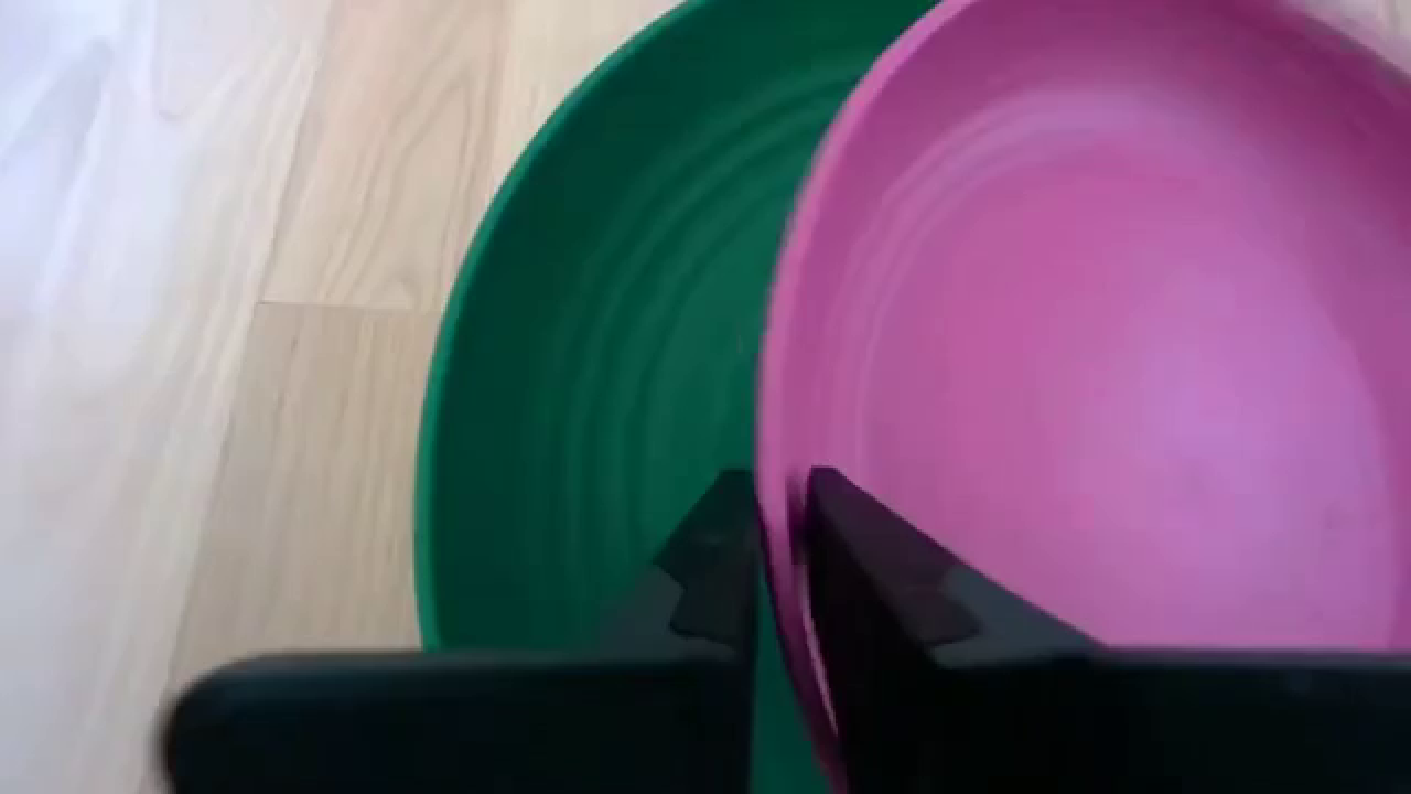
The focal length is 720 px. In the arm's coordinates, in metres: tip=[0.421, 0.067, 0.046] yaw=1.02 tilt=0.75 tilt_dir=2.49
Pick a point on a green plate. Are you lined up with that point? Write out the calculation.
Green plate: pixel (561, 301)
Where the gripper would land if lowered vertically: (740, 564)
Error right in the image ≈ -0.038 m
Error up in the image ≈ 0.045 m
Image right, in the arm's axes = (cos(yaw), sin(yaw)) = (cos(1.02), sin(1.02)) = (0.523, 0.852)
Image up, in the arm's axes = (-sin(yaw), cos(yaw)) = (-0.852, 0.523)
Move = error right × image right + error up × image up = -0.038 × (0.523, 0.852) + 0.045 × (-0.852, 0.523) = (-0.058, -0.009) m
New position = tip + move = (0.421, 0.067) + (-0.058, -0.009) = (0.363, 0.058) m
Length of the move = √((-0.058)² + (-0.009)²) = 0.059 m
Lined up (within 0.02 m)? 0.059 ≥ 0.02, so no
